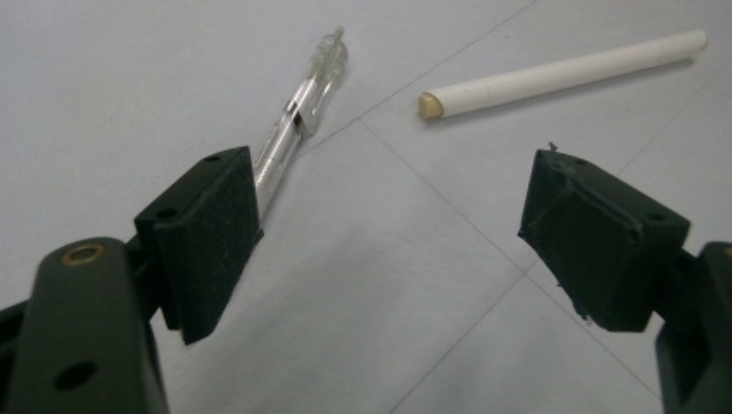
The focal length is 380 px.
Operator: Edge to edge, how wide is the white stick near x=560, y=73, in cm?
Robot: 1.2 cm
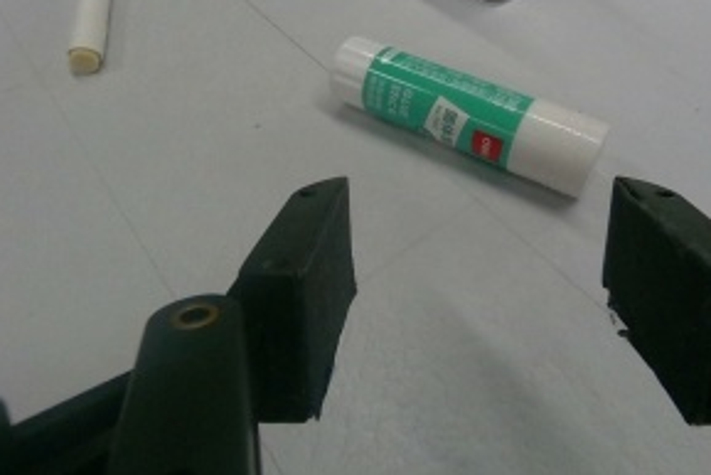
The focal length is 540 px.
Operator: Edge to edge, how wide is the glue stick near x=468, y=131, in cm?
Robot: 2.4 cm
